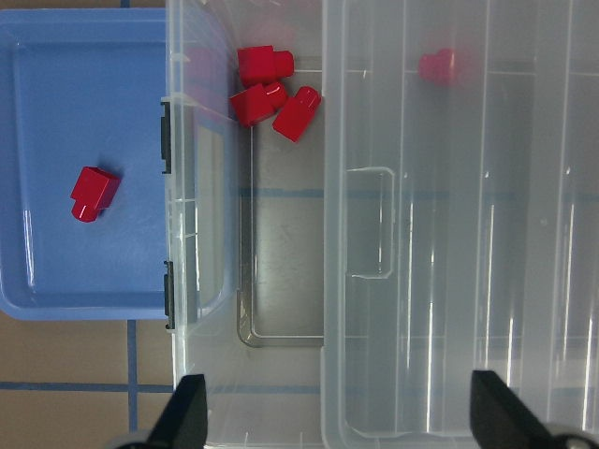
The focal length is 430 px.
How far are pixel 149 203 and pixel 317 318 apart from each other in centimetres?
23.4

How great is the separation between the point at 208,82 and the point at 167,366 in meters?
0.33

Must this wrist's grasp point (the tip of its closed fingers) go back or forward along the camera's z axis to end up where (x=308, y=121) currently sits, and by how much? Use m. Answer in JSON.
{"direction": "forward", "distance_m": 0.294}

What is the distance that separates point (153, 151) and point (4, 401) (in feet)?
1.15

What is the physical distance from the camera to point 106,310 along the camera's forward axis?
1.566ft

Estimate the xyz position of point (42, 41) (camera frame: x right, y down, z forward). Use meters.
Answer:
(-0.281, -0.201, 0.469)

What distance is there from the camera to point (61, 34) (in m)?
0.46

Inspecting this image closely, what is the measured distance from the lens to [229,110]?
1.467ft

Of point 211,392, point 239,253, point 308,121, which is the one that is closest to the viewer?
point 211,392

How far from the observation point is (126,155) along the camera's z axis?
0.49m

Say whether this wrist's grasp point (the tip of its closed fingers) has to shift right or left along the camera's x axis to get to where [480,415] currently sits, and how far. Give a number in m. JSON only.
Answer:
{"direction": "right", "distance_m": 0.044}

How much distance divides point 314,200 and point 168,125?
8.37 inches

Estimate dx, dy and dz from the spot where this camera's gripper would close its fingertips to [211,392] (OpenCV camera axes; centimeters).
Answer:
(-9.8, 9.9, 24.9)

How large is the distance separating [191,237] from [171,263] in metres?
0.03

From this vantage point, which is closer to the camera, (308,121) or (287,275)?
(308,121)

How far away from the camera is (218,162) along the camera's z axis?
40.6 cm

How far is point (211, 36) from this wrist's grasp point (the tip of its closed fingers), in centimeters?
32.9

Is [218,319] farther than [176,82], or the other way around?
[218,319]

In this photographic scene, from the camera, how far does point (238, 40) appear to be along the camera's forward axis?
0.44m

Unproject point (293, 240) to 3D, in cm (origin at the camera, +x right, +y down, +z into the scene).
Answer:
(-1.0, 1.7, 49.9)

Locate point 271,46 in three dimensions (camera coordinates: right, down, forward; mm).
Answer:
(-31, -188, 453)

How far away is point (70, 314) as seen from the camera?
475mm

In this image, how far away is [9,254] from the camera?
473mm

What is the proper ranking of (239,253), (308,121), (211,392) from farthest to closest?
(239,253) → (308,121) → (211,392)

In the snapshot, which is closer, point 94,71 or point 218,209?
point 218,209

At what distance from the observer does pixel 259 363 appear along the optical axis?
0.51 metres

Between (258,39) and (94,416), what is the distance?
471mm
